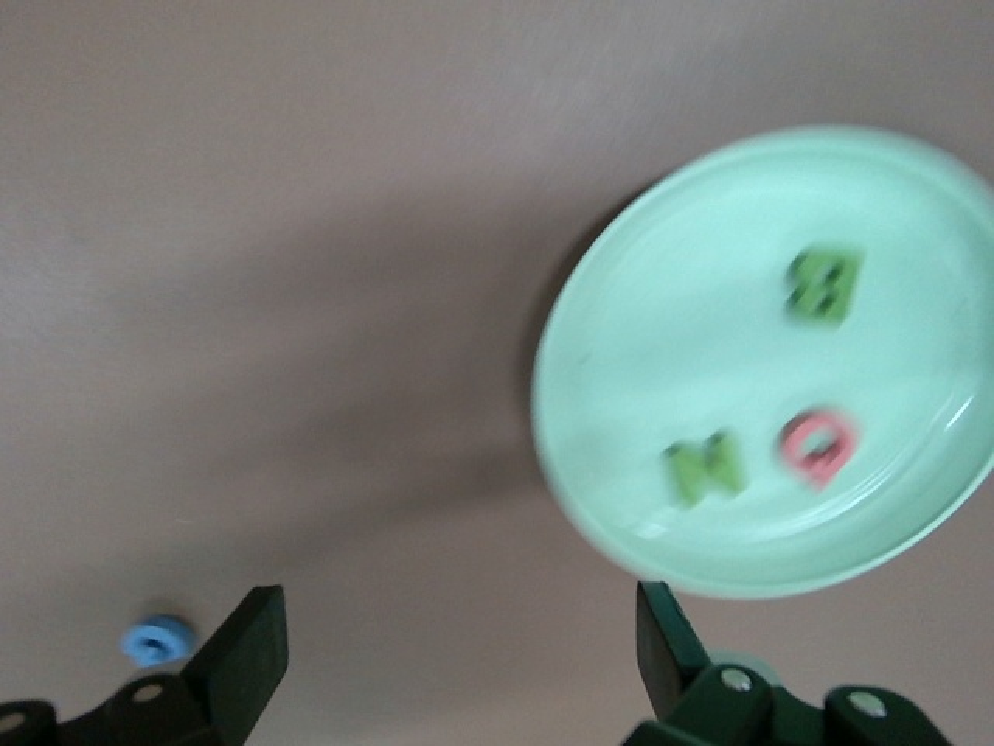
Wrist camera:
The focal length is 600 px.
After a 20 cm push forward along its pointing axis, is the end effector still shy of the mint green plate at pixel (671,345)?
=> No.
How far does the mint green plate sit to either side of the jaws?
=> 8.6 cm right.
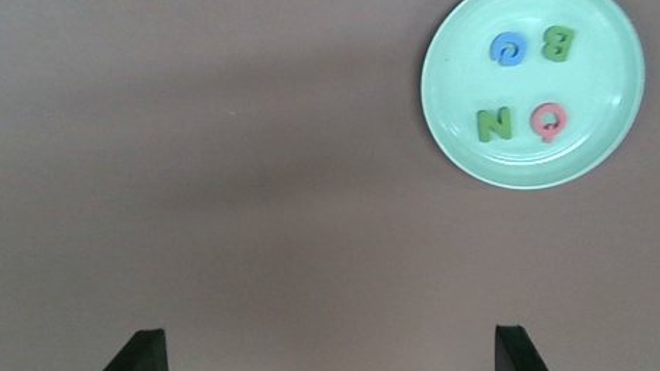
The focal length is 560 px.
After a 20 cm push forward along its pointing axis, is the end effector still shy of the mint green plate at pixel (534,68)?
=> Yes.
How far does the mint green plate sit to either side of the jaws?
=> 17.0 cm right.
